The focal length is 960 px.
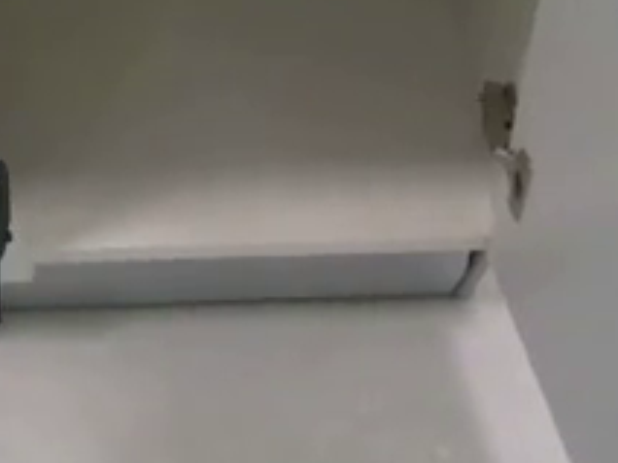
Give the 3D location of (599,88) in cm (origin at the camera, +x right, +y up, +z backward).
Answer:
(15.9, 7.9, -52.2)

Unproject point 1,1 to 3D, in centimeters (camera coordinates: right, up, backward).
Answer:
(-28.5, 21.4, -87.9)

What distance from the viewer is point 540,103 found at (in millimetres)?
602

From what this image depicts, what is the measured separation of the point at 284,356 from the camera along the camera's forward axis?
0.81 metres

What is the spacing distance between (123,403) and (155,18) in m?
0.34

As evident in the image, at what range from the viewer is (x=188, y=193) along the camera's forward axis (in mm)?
751

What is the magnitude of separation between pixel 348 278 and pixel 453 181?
0.431 ft

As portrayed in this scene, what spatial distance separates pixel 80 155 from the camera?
77.6 centimetres

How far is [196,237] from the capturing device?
0.74 meters

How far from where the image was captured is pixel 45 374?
80.9 cm

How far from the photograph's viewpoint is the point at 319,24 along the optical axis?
0.85 m

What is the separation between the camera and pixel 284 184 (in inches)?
29.74

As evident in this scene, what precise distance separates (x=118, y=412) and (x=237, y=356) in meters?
0.11

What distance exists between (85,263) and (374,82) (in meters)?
0.29

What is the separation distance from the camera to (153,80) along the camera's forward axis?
0.82 meters

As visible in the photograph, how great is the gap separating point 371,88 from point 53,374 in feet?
1.19

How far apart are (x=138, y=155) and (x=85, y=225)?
73 mm

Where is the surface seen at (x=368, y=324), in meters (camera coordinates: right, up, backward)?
(0.050, -0.079, -0.818)
